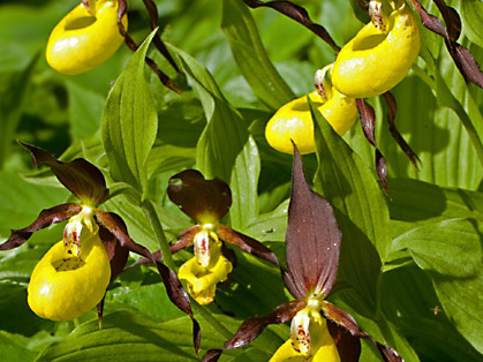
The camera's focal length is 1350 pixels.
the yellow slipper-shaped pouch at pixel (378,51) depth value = 39 cm
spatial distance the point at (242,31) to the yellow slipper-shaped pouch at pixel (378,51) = 8 cm
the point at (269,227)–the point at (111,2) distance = 9 cm
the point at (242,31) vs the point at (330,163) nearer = the point at (330,163)
